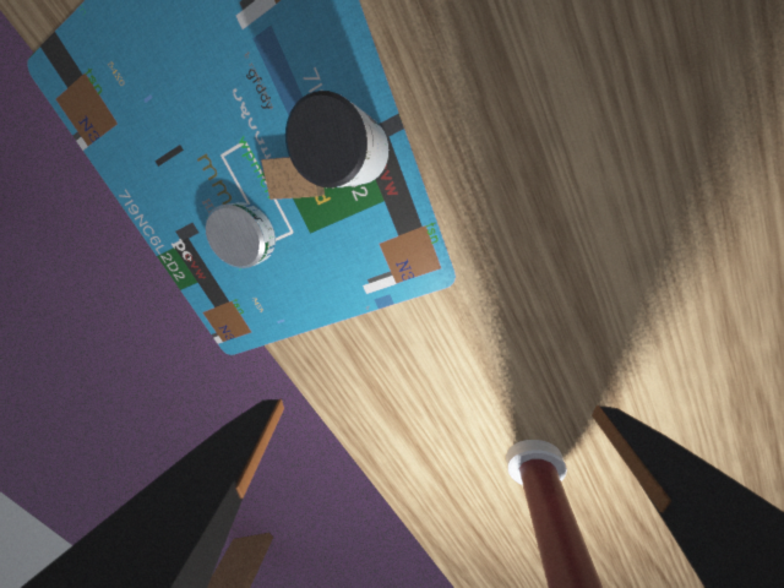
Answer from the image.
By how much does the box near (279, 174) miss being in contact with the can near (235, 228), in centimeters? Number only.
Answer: 3.2
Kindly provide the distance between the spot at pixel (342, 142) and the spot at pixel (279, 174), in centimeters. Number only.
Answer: 14.1
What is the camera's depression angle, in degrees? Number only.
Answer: 65
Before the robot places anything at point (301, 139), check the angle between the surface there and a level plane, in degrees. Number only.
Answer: 0
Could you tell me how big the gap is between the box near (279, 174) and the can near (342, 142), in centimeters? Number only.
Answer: 1.4
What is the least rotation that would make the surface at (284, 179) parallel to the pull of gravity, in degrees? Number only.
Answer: 90
